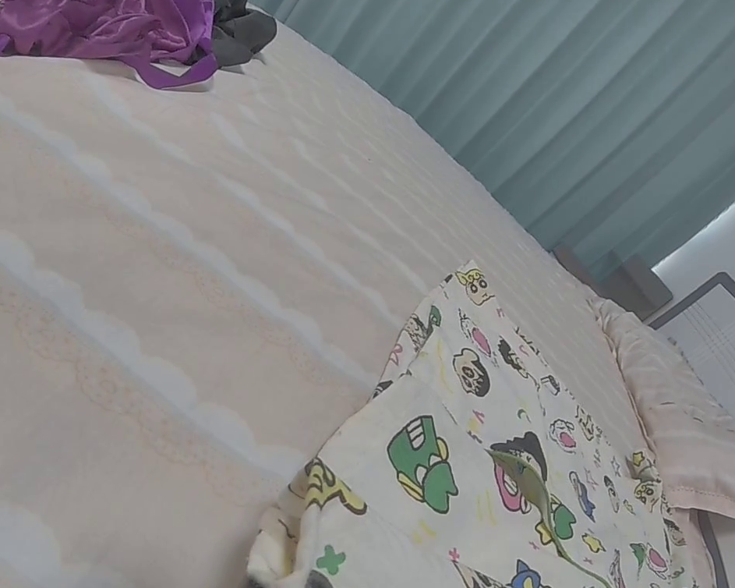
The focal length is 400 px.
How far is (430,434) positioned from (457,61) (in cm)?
152.4

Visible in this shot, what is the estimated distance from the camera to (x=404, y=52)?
1396 mm

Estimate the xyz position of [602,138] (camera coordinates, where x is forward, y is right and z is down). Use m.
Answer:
(1.442, 0.892, -0.599)

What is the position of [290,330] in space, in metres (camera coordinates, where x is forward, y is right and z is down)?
(0.203, -0.039, 0.018)

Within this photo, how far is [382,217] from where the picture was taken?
0.411 metres

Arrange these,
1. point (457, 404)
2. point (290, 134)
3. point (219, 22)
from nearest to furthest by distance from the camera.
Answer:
point (457, 404)
point (290, 134)
point (219, 22)

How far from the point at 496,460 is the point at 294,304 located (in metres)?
0.153

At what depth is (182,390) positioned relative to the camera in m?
0.138

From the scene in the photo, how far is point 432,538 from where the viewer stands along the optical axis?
0.157 m

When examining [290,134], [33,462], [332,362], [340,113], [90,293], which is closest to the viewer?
[33,462]

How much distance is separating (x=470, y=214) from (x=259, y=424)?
701mm

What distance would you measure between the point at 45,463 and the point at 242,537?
6.9 centimetres

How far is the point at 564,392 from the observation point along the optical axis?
16.87 inches

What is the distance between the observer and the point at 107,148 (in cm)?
20.4

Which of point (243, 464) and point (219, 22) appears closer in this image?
point (243, 464)

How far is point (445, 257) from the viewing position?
1.523ft

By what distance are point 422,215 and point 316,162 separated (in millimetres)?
174

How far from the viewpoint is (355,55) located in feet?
4.642

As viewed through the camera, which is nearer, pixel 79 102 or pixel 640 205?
pixel 79 102

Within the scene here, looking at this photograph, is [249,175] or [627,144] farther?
[627,144]

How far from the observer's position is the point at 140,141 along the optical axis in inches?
9.15

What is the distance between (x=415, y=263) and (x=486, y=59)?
133.9cm

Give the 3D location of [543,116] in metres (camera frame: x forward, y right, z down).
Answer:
(1.441, 0.658, -0.658)
